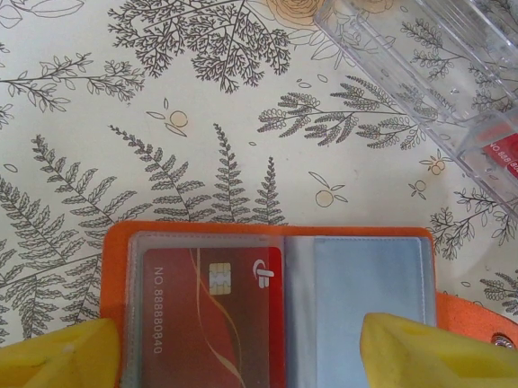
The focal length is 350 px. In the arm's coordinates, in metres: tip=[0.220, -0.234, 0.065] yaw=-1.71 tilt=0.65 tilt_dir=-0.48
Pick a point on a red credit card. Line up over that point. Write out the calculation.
Red credit card: pixel (213, 364)
Spot straight below the gripper: (219, 317)
Error right in the picture ~ -0.002 m
Error up in the picture ~ -0.015 m
Picture right, in the arm's axes = (cos(yaw), sin(yaw)) = (cos(-1.71), sin(-1.71)) = (-0.139, -0.990)
Picture up, in the arm's axes = (-sin(yaw), cos(yaw)) = (0.990, -0.139)
Move = error right * picture right + error up * picture up = -0.002 * (-0.139, -0.990) + (-0.015) * (0.990, -0.139) = (-0.015, 0.004) m
Target = tip + move = (0.220, -0.234) + (-0.015, 0.004) = (0.205, -0.230) m
Distance to move = sqrt((-0.015)**2 + 0.004**2) = 0.016 m
Lined up to begin with (within 0.02 m)? 0.016 < 0.02, so yes
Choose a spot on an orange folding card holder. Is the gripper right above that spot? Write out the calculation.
Orange folding card holder: pixel (462, 317)
Spot straight below the gripper: (219, 317)
Error right in the picture ~ 0.118 m
Error up in the picture ~ -0.009 m
Picture right, in the arm's axes = (cos(yaw), sin(yaw)) = (cos(-1.71), sin(-1.71)) = (-0.139, -0.990)
Picture up, in the arm's axes = (-sin(yaw), cos(yaw)) = (0.990, -0.139)
Move = error right * picture right + error up * picture up = 0.118 * (-0.139, -0.990) + (-0.009) * (0.990, -0.139) = (-0.025, -0.116) m
Target = tip + move = (0.220, -0.234) + (-0.025, -0.116) = (0.195, -0.350) m
Distance to move = sqrt((-0.025)**2 + (-0.116)**2) = 0.119 m
Lined up (within 0.02 m)? 0.119 >= 0.02, so no
